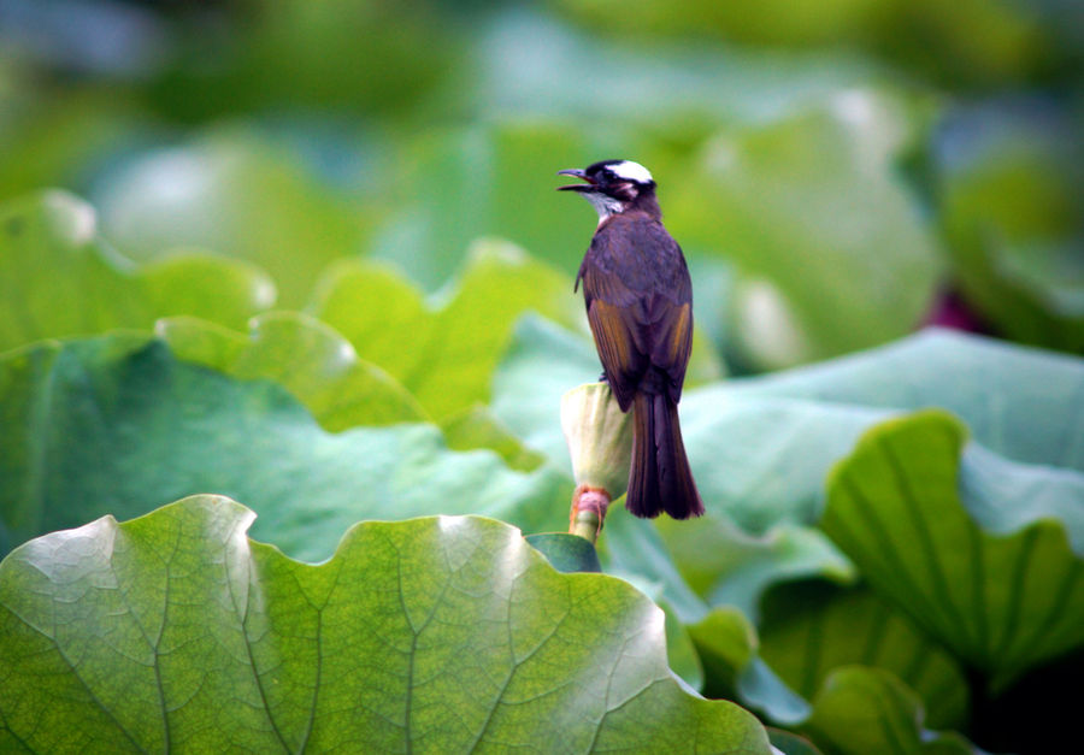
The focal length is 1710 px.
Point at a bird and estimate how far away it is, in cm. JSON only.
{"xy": [640, 329], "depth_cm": 84.8}
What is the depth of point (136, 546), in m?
0.936
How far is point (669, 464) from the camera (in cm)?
79.6
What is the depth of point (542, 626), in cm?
92.7
